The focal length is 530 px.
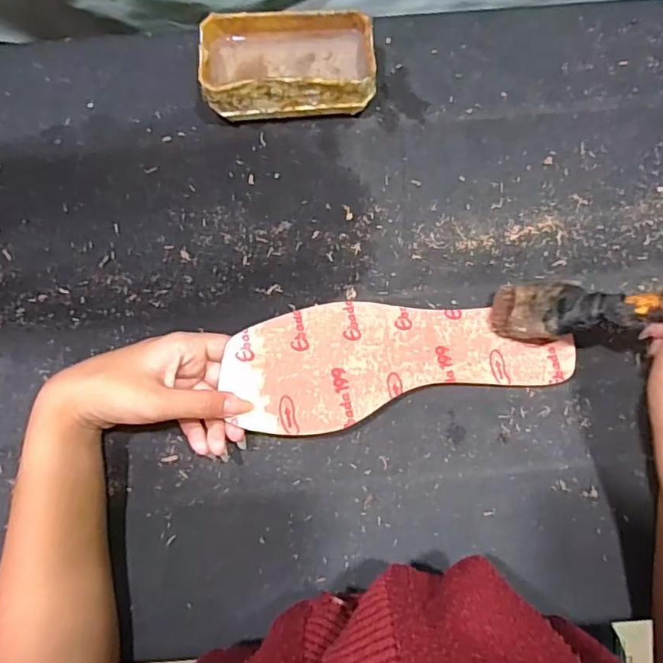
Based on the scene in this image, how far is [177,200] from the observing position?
1.448ft

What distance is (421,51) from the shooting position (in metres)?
0.42

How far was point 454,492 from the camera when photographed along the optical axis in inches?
14.03

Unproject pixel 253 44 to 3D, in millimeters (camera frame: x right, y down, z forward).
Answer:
(-60, -225, 422)

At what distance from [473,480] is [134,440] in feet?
0.77

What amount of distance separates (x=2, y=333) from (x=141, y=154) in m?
0.17

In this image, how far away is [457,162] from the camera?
42.3 cm

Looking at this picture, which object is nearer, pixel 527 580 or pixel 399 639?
pixel 399 639

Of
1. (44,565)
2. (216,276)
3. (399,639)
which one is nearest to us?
(399,639)

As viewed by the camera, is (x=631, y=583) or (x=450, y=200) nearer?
(x=631, y=583)

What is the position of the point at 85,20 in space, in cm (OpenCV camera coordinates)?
(-28.5, -36.3, 64.0)

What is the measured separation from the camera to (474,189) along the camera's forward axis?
427mm

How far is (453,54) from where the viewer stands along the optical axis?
426 millimetres

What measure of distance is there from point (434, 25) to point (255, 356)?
1.004 ft

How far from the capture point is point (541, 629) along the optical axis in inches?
9.04

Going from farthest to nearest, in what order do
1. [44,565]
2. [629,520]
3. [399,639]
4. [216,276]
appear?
1. [216,276]
2. [629,520]
3. [44,565]
4. [399,639]

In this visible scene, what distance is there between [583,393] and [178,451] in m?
0.28

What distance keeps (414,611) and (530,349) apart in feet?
0.64

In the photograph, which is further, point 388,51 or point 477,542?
point 388,51

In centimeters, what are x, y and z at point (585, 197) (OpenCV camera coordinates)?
(20.9, -11.0, 42.6)

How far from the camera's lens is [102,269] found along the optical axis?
44.1 centimetres

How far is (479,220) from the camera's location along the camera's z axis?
16.89 inches

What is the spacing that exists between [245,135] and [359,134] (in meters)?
0.09
